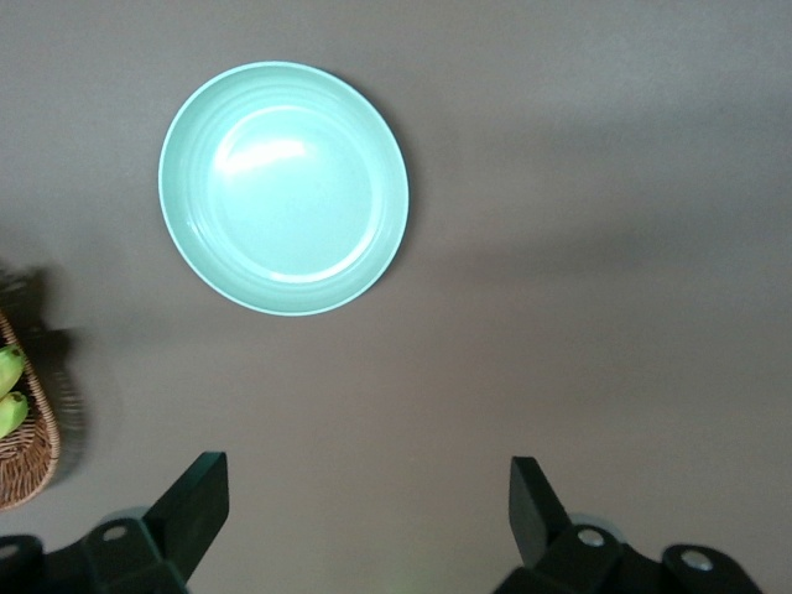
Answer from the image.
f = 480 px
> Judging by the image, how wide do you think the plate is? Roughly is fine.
About 20 cm.
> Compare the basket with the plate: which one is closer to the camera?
Going with the plate.
